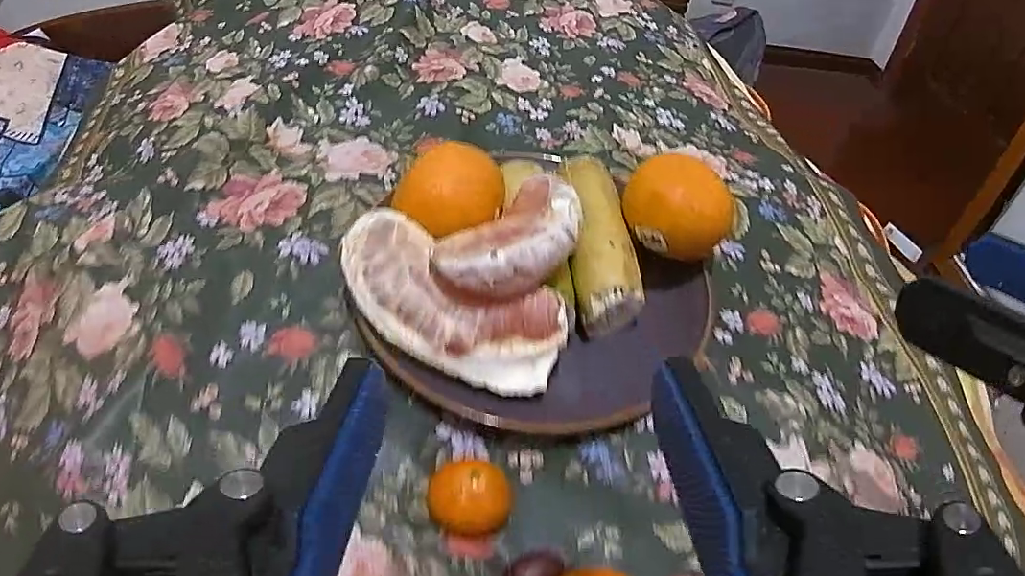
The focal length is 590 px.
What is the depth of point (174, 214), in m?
0.307
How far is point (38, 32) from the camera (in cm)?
67.5
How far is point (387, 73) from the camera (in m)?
0.470
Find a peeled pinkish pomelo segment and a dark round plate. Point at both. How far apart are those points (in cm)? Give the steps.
Peeled pinkish pomelo segment: at (497, 345), depth ≈ 25.9 cm
Dark round plate: at (603, 380), depth ≈ 27.8 cm
Offset in the image plane ≈ 5.5 cm
Depth offset = 27.8 − 25.9 = 1.9 cm
Straight-line distance = √(offset in the image plane² + depth offset²) = √(5.5² + 1.9²) = 5.8 cm
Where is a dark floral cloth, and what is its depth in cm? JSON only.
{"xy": [124, 336], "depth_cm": 23.2}
